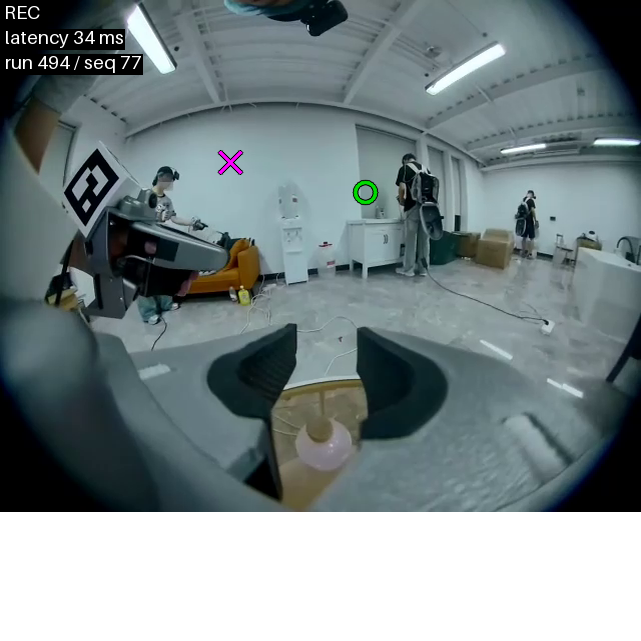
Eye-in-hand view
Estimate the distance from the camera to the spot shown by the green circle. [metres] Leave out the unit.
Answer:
2.53
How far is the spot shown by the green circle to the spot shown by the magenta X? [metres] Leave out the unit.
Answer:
2.25
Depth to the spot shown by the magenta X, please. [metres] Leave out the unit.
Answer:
1.79
